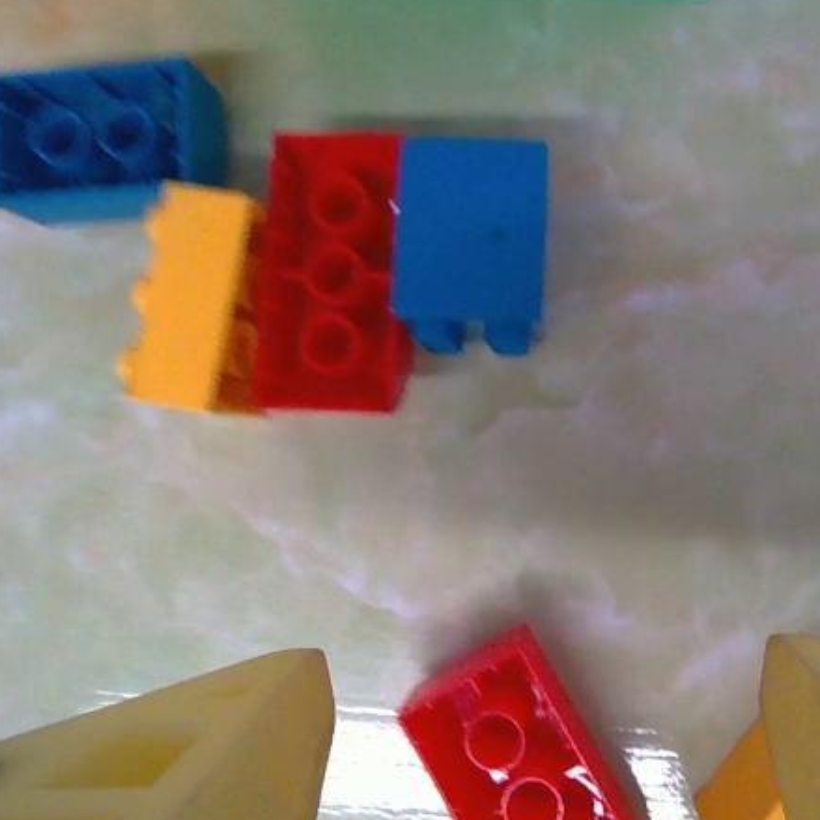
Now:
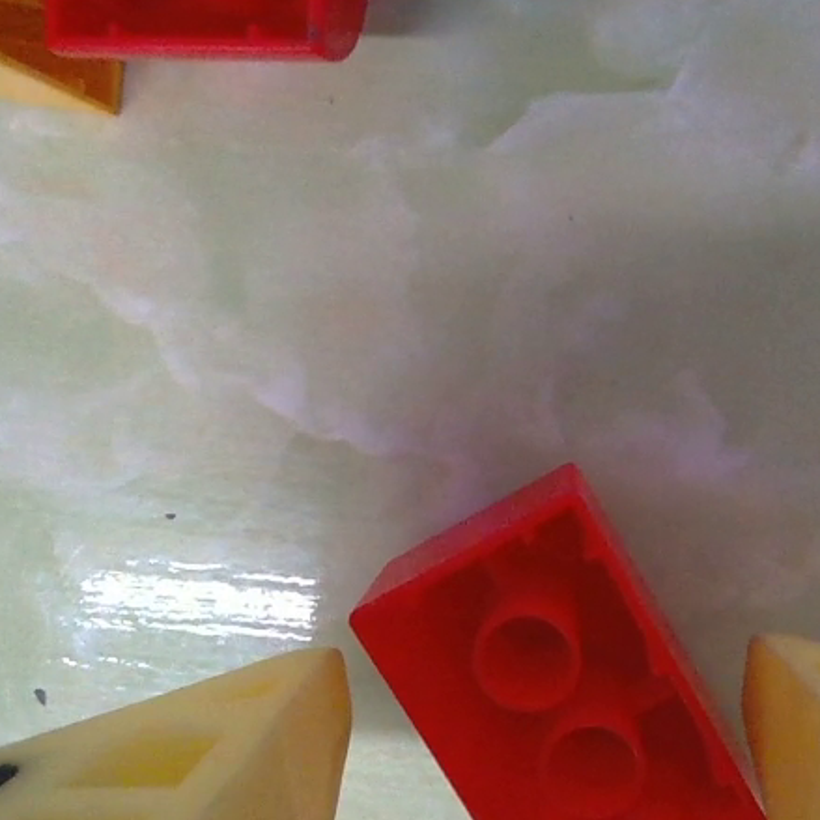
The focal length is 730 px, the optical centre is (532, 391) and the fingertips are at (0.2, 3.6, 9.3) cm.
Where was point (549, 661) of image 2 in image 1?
[509, 742]
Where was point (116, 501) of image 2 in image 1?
[246, 645]
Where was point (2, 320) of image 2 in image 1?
[187, 534]
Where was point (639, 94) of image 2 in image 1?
[563, 409]
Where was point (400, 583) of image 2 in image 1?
[425, 695]
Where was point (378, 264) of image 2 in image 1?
[413, 503]
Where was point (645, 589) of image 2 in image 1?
[566, 699]
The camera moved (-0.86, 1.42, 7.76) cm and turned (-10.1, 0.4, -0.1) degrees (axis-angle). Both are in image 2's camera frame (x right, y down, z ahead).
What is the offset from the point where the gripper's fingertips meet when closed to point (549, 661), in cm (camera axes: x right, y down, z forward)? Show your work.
Same point in image 1: (509, 742)
Lens distortion: small
With the camera's turn undone = (509, 742) rotated by (10.1, -0.4, 0.1) degrees = (505, 595)
Shift in y = 595 − 661 = -66 px
Pixels from centre = 595 − 391 = 204 px
Depth = (focal length × move down − pixels from centre × move ahead) ÷ shift = (730 × 1.42 − 204 × 7.76) ÷ (-66) = (1036.6 − 1583.04) ÷ (-66) = -546.44 ÷ (-66) = 8.3 cm
Right of the camera = (x − centre x) × depth ÷ focal length = (549 − 532) × 8.3 ÷ 730 = 0.2 cm
Down from the camera = (y − centre y) × depth ÷ focal length = (661 − 391) × 8.3 ÷ 730 = 3.1 cm
Offset = (right, down, depth) − fingertips = (0.2, 3.1, 8.3) − (0.2, 3.6, 9.3) = (0.0, -0.5, -1.0) cm
Is that point where the fingertips would close? maybe
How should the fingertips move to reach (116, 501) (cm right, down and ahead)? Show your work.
Same point in image 1: (246, 645)
Lens distortion: small
With the camera's turn undone = (246, 645) rotated by (10.1, -0.4, 0.1) degrees = (252, 508)
Shift in x = 252 − 116 = 136 px
Pixels from centre = 252 − 532 = -280 px
Depth = (focal length × move right − pixels from centre × move ahead) ÷ shift = (730 × (-0.86) − (-280) × 7.76) ÷ 136 = (-627.8 − (-2172.8)) ÷ 136 = 1545 ÷ 136 = 11.4 cm
Right of the camera = (x − centre x) × depth ÷ focal length = (116 − 532) × 11.4 ÷ 730 = -6.5 cm
Down from the camera = (y − centre y) × depth ÷ focal length = (501 − 391) × 11.4 ÷ 730 = 1.7 cm
Offset = (right, down, depth) − fingertips = (-6.5, 1.7, 11.4) − (0.2, 3.6, 9.3) = (-6.7, -1.9, 2.1) cm
Is that point where the fingertips would close? no
